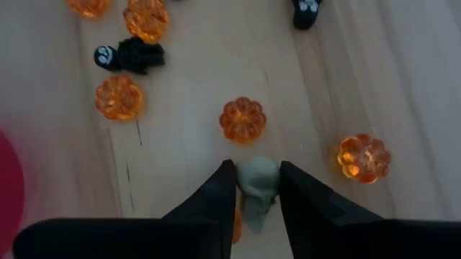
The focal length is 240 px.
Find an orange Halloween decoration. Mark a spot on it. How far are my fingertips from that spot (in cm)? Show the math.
Where the fingertips would meet: at (255, 171), depth ~ 10.9 cm
Orange Halloween decoration: at (364, 157), depth ~ 11.4 cm
Ahead = object depth - fingertip depth = 11.4 - 10.9 = 0.5 cm
Right of the fingertips ~ 5.3 cm
Down from the fingertips ~ -0.5 cm
Straight-line distance = sqrt(ahead**2 + right**2 + down**2) = sqrt(0.5**2 + 5.3**2 + (-0.5)**2) = 5.3 cm
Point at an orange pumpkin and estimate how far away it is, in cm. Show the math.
Position in the image: (119, 94)
Edge pixels: (96, 98), (142, 98)
Span in the image = 142 - 96 = 46 px
Physical span ~ 2.4 cm
Distance from the camera = focal length * physical span / span in the image = 240 * 2.4 / 46 = 12.5 cm
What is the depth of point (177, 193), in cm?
12.5
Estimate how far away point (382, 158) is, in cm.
11.3
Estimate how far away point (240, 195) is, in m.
0.110
